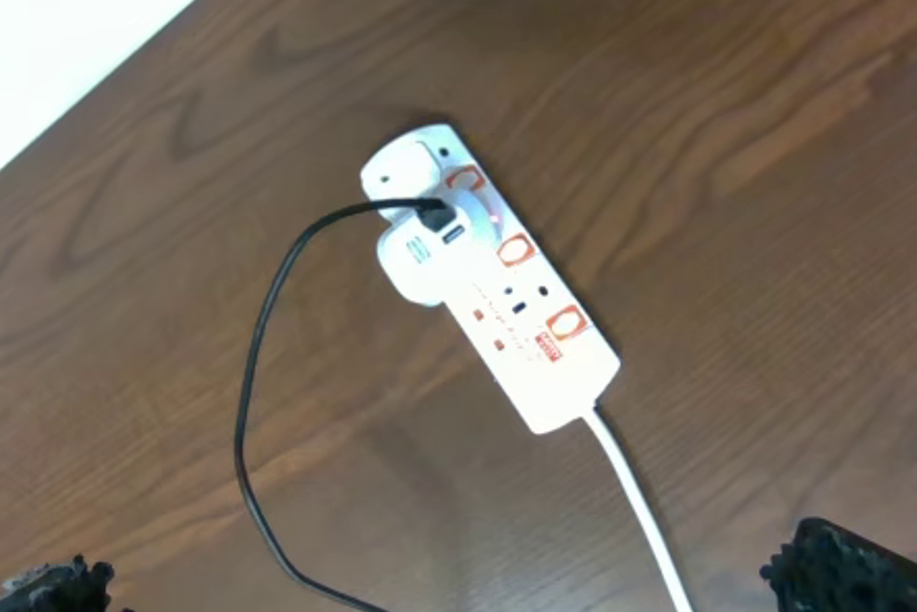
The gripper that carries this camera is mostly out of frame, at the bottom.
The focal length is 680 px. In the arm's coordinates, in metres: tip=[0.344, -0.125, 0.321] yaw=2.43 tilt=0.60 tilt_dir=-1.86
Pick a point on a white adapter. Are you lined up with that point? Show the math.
White adapter: at (465, 262)
Where the gripper would land if lowered straight down: (570, 472)
Offset right in the image ≈ -0.052 m
Offset up in the image ≈ 0.120 m
Image right, in the arm's axes = (cos(yaw), sin(yaw)) = (cos(2.43), sin(2.43)) = (-0.757, 0.653)
Image up, in the arm's axes = (-sin(yaw), cos(yaw)) = (-0.653, -0.757)
Move = offset right × image right + offset up × image up = -0.052 × (-0.757, 0.653) + 0.120 × (-0.653, -0.757) = (-0.039, -0.125) m
Goal = tip + move = (0.344, -0.125) + (-0.039, -0.125) = (0.305, -0.250) m
Length of the move = √((-0.039)² + (-0.125)²) = 0.131 m
Lined up (within 0.02 m)? 0.131 ≥ 0.02, so no
